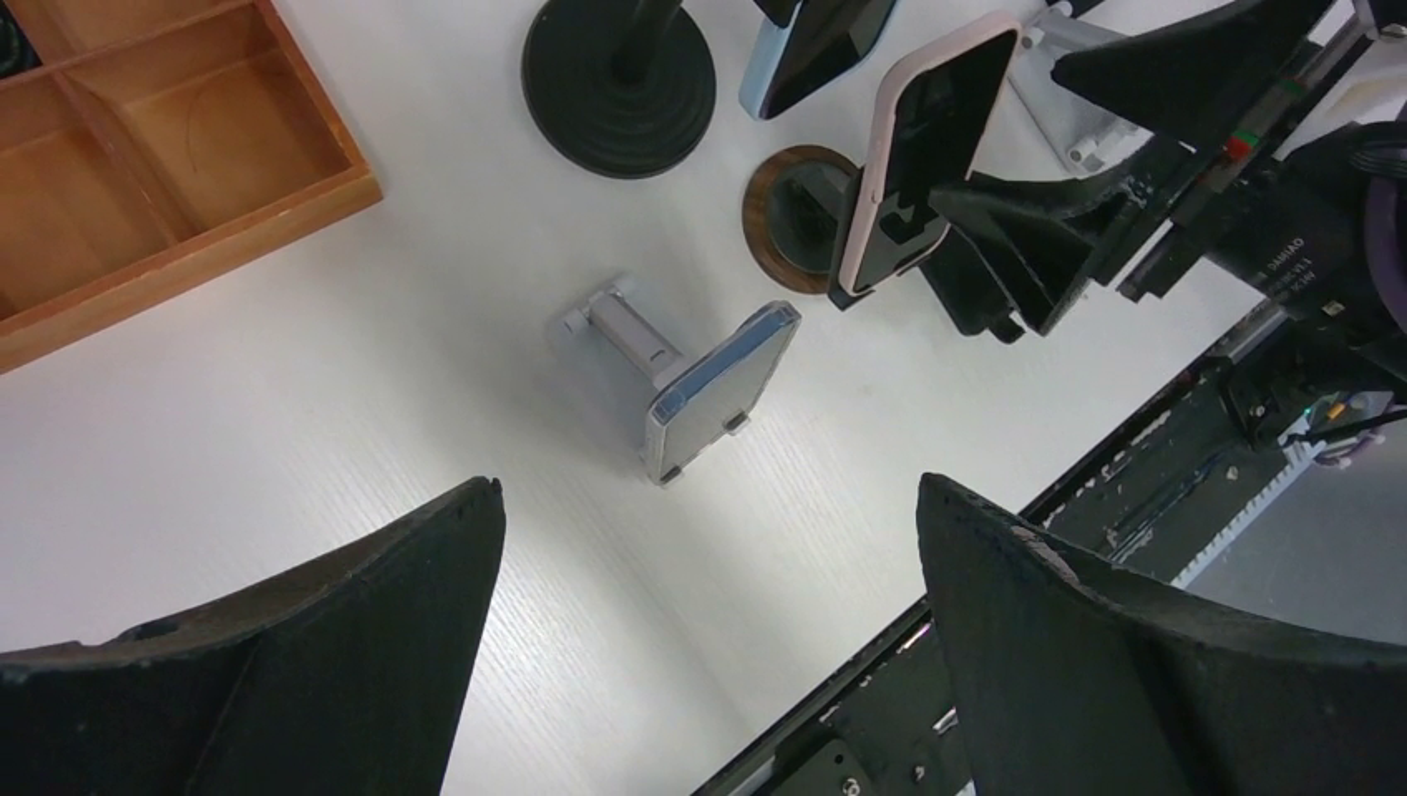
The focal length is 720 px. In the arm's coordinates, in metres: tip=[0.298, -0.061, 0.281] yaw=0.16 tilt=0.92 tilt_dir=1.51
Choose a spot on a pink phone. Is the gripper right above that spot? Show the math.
Pink phone: pixel (939, 90)
Where the gripper would land: (577, 437)
Gap right in the picture: about 0.138 m
Gap up in the picture: about 0.151 m
Picture right, in the arm's axes = (cos(yaw), sin(yaw)) = (cos(0.16), sin(0.16)) = (0.987, 0.159)
Picture up, in the arm's axes = (-sin(yaw), cos(yaw)) = (-0.159, 0.987)
Move = gap right * picture right + gap up * picture up = 0.138 * (0.987, 0.159) + 0.151 * (-0.159, 0.987) = (0.112, 0.171) m
Goal = tip + move = (0.298, -0.061) + (0.112, 0.171) = (0.410, 0.110) m
Length of the move = sqrt(0.112^2 + 0.171^2) = 0.204 m
Lined up (within 0.02 m)? 0.204 >= 0.02, so no
